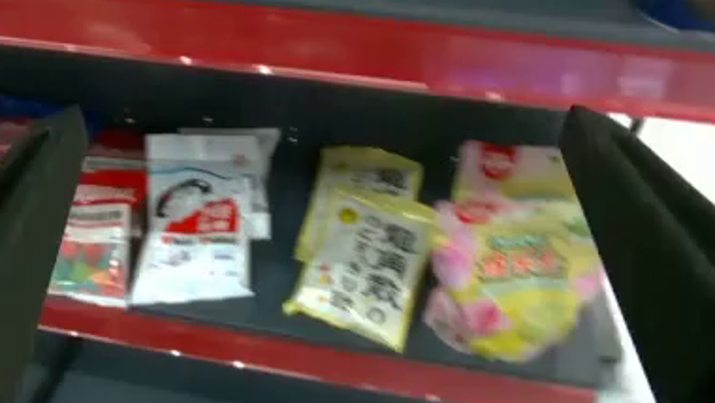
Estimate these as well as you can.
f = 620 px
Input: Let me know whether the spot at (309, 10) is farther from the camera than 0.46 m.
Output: No.
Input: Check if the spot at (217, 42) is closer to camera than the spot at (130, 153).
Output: Yes.
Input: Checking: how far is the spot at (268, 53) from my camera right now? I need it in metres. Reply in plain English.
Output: The estimated depth of the spot at (268, 53) from the camera is 0.349 m.
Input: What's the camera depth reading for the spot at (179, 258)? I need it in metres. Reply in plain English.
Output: Seen from the camera, the spot at (179, 258) lies at a depth of 0.689 m.
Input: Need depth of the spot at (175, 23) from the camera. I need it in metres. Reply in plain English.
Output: From where the picture was taken, the spot at (175, 23) is about 0.344 m away.
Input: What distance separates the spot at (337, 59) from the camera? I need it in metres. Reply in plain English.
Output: The z-distance from the camera to the spot at (337, 59) is 0.350 m.
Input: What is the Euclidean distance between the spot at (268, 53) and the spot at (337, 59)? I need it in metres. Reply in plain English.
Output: The straight-line distance between the spot at (268, 53) and the spot at (337, 59) is 0.040 m.
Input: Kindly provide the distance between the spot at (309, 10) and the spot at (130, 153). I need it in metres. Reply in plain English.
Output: The distance of the spot at (309, 10) from the spot at (130, 153) is about 0.524 m.
